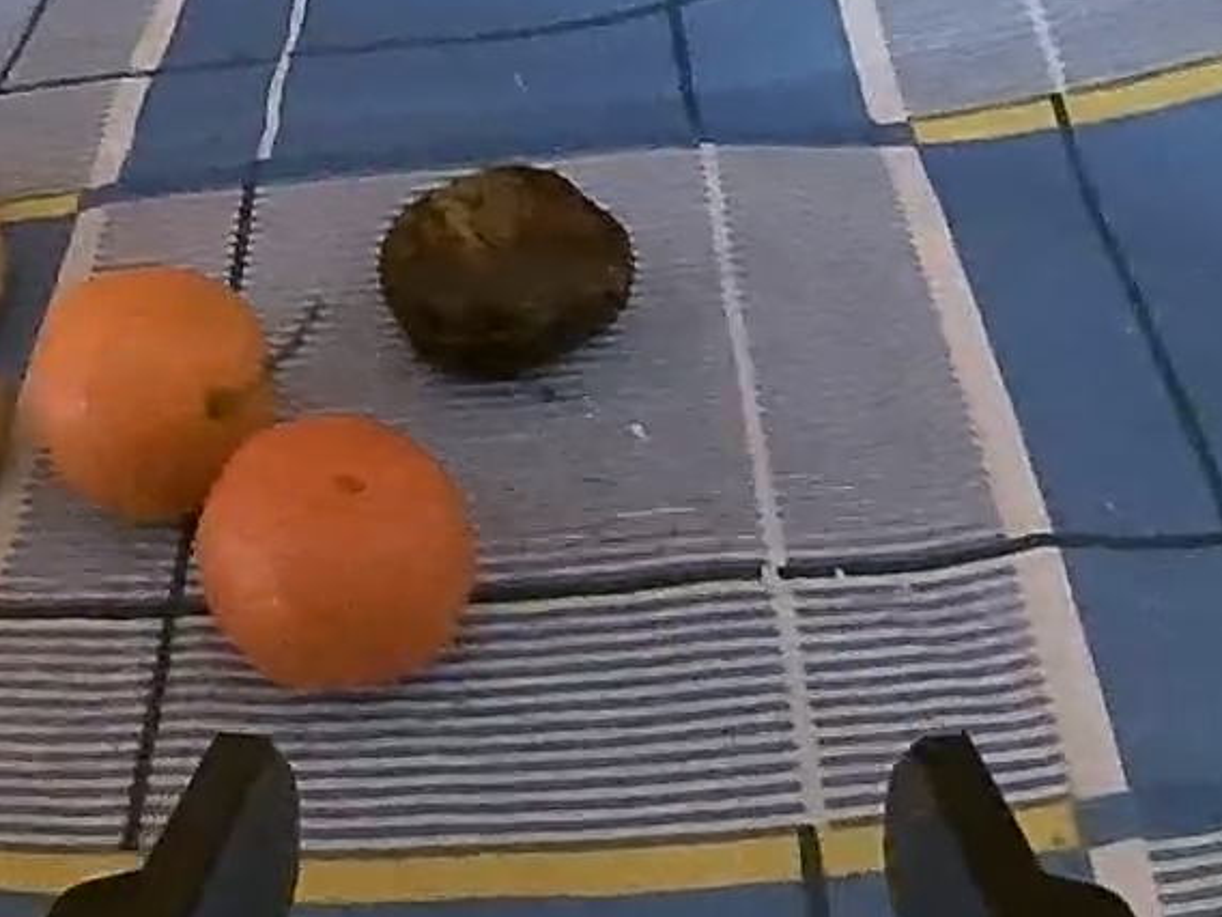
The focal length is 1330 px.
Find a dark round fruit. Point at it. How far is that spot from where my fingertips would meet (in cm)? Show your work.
Where the fingertips would meet: pixel (600, 772), depth ≈ 12.9 cm
Dark round fruit: pixel (504, 270), depth ≈ 21.9 cm
Forward = object depth − fingertip depth = 21.9 − 12.9 = 9.0 cm
Right of the fingertips ≈ -1.5 cm
Down from the fingertips ≈ -5.9 cm
Straight-line distance = √(forward² + right² + down²) = √(9.0² + (-1.5)² + (-5.9)²) = 10.9 cm
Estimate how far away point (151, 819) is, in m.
0.174
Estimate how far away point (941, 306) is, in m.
0.233
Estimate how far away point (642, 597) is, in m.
0.196
